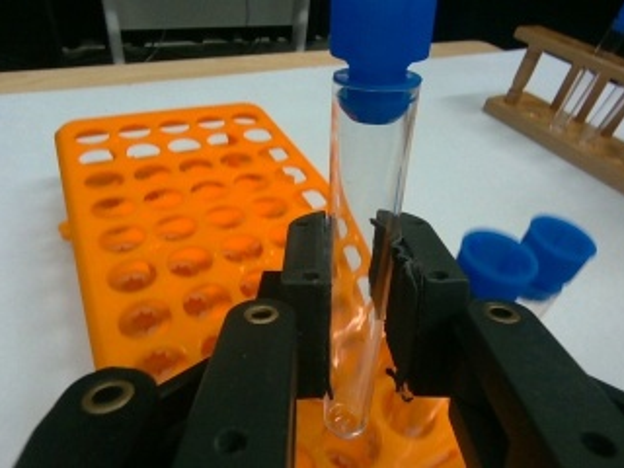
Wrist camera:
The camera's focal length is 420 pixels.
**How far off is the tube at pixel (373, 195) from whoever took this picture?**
7.2cm

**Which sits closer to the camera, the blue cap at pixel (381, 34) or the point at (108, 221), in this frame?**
The blue cap at pixel (381, 34)

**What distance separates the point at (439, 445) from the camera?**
12.4cm

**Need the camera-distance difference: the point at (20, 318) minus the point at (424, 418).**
7.6cm

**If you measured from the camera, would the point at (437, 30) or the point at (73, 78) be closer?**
The point at (73, 78)

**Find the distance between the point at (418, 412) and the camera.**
12.3cm

